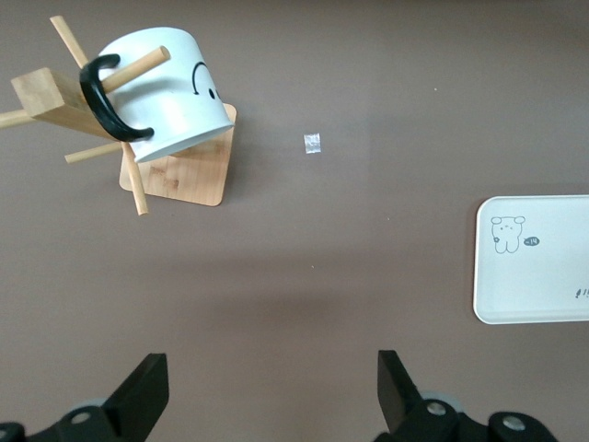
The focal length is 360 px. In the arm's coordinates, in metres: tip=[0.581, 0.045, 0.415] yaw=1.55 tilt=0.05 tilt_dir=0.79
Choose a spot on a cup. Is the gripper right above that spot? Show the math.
Cup: pixel (167, 110)
Going straight down, the gripper lands at: (282, 232)
Offset right in the image: about -0.085 m
Offset up in the image: about 0.140 m
Image right, in the arm's axes = (cos(yaw), sin(yaw)) = (cos(1.55), sin(1.55)) = (0.021, 1.000)
Image up, in the arm's axes = (-sin(yaw), cos(yaw)) = (-1.000, 0.021)
Move = offset right * image right + offset up * image up = -0.085 * (0.021, 1.000) + 0.140 * (-1.000, 0.021) = (-0.142, -0.082) m
New position = tip + move = (0.581, 0.045) + (-0.142, -0.082) = (0.439, -0.037) m
Distance to move = sqrt((-0.142)^2 + (-0.082)^2) = 0.164 m
Lined up (within 0.02 m)? 0.164 >= 0.02, so no
